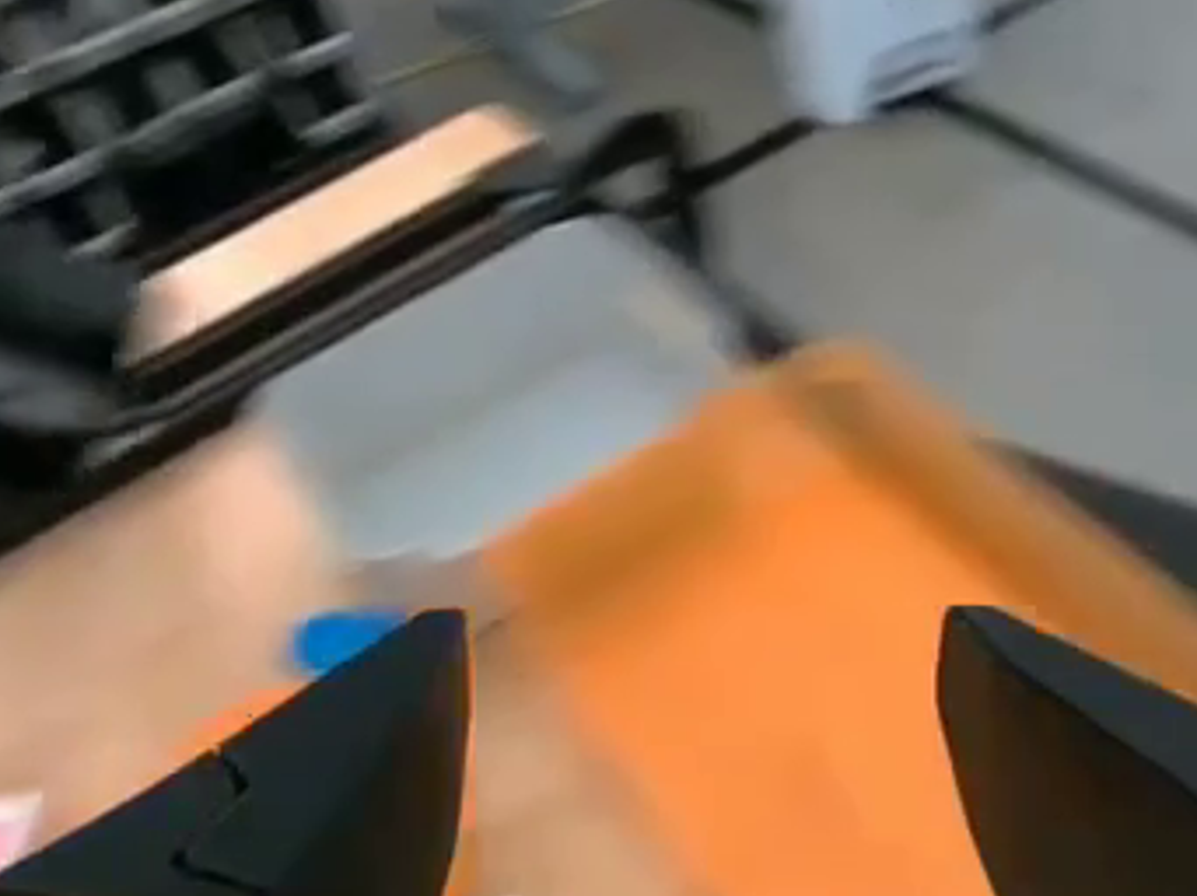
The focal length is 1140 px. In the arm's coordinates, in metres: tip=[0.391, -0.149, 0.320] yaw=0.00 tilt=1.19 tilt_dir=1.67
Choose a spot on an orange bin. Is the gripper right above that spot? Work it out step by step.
Orange bin: pixel (873, 628)
Where the gripper would land: below the image
Gap right in the image: about 0.034 m
Gap up in the image: about 0.230 m
Image right, in the arm's axes = (cos(yaw), sin(yaw)) = (cos(0.00), sin(0.00)) = (1.000, 0.000)
Image up, in the arm's axes = (-sin(yaw), cos(yaw)) = (0.000, 1.000)
Move = gap right * image right + gap up * image up = 0.034 * (1.000, 0.000) + 0.230 * (0.000, 1.000) = (0.034, 0.230) m
Goal = tip + move = (0.391, -0.149) + (0.034, 0.230) = (0.425, 0.081) m
Length of the move = sqrt(0.034^2 + 0.230^2) = 0.232 m
Lined up (within 0.02 m)? 0.232 >= 0.02, so no
